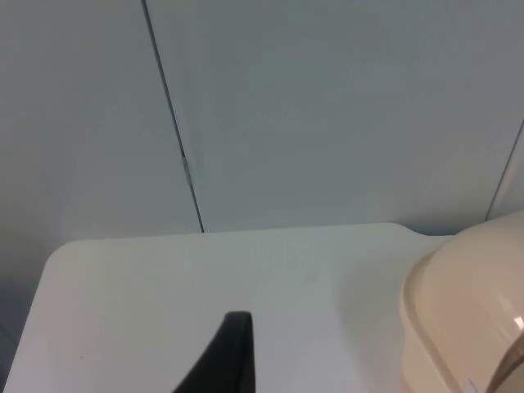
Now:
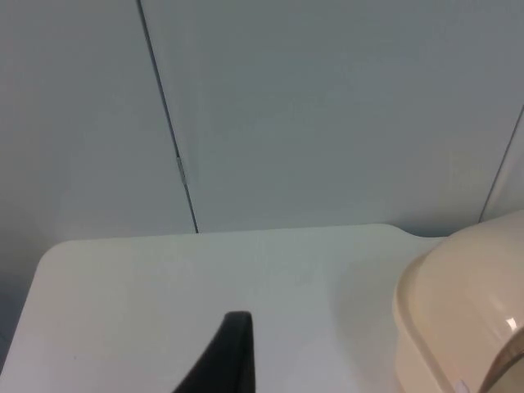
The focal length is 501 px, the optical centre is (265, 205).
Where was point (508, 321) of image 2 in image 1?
[516, 320]
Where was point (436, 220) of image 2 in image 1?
[442, 219]
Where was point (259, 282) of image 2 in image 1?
[264, 281]
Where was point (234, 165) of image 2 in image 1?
[239, 165]
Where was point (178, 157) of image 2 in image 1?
[184, 157]
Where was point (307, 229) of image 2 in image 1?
[312, 229]
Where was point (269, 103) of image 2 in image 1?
[274, 103]
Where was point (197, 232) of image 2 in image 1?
[203, 232]
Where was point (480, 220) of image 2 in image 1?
[486, 218]
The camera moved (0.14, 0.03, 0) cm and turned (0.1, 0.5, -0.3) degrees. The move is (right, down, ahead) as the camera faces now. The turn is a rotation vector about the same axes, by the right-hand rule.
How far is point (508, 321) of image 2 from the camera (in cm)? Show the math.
Same point in image 1: (516, 320)
Lens distortion: small
With the camera's turn undone = (516, 320) rotated by (-0.1, -0.5, 0.3) degrees = (510, 322)
Disparity in x = 510 - 508 = 2 px, too small to triangulate
Depth by eye: about 34.9 cm
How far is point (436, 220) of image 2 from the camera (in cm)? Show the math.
Same point in image 1: (442, 219)
Lens distortion: small
With the camera's turn undone = (442, 219) rotated by (-0.1, -0.5, 0.3) degrees = (437, 221)
Disparity in x = 437 - 436 = 1 px, too small to triangulate
Depth by eye: about 71.0 cm
